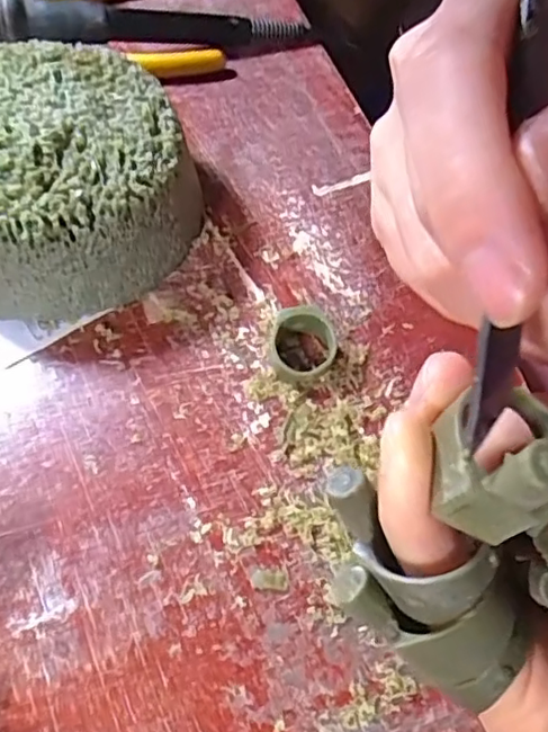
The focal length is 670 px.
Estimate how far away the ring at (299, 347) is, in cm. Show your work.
Edge pixels: (303, 305), (303, 383)
Actual size ≈ 2.9 cm
Size in the image = 383 - 305 = 78 px
Distance from the camera = focal length · actual size / size in the image = 670 · 2.9 / 78 = 24.9 cm
